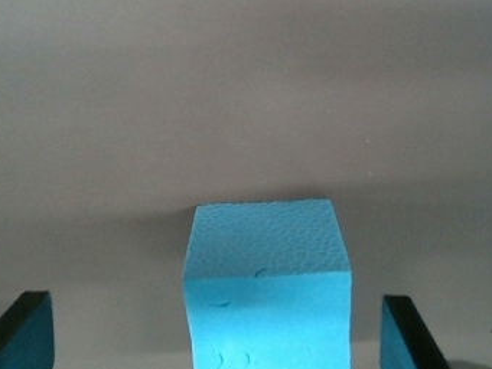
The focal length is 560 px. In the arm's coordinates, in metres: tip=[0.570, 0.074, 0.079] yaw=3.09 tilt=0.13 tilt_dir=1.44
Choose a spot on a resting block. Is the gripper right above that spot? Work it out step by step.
Resting block: pixel (266, 264)
Going straight down, the gripper lands at: (234, 194)
Error right in the image ≈ 0.013 m
Error up in the image ≈ -0.007 m
Image right, in the arm's axes = (cos(yaw), sin(yaw)) = (cos(3.09), sin(3.09)) = (-0.999, 0.052)
Image up, in the arm's axes = (-sin(yaw), cos(yaw)) = (-0.052, -0.999)
Move = error right · image right + error up · image up = 0.013 · (-0.999, 0.052) + (-0.007) · (-0.052, -0.999) = (-0.013, 0.008) m
Target = tip + move = (0.570, 0.074) + (-0.013, 0.008) = (0.557, 0.082) m
Length of the move = √((-0.013)² + 0.008²) = 0.015 m
Lined up (within 0.02 m)? 0.015 < 0.02, so yes
